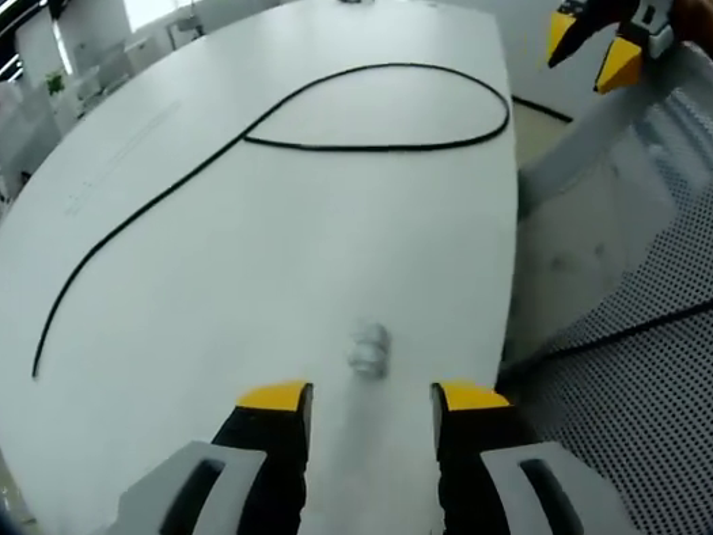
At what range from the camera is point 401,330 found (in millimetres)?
192

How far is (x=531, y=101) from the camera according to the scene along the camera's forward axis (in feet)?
5.655

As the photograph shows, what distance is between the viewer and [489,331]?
0.188 meters

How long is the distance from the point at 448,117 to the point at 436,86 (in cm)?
10.5

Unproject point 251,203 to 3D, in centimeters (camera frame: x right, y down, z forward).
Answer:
(-10.0, -6.0, 25.6)

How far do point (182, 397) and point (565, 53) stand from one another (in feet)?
1.209

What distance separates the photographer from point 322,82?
1.273ft

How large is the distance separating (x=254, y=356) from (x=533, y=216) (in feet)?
0.913

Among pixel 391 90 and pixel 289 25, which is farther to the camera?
pixel 289 25

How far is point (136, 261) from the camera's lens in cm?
22.8

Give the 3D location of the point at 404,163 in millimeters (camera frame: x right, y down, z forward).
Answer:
(48, -106, 277)

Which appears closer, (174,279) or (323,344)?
(323,344)

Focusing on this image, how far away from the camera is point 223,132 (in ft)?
1.071

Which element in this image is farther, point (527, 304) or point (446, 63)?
point (446, 63)

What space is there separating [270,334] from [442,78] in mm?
469

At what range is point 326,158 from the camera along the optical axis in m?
0.284

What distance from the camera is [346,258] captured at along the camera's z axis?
0.222 m

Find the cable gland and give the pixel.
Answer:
[367,348]
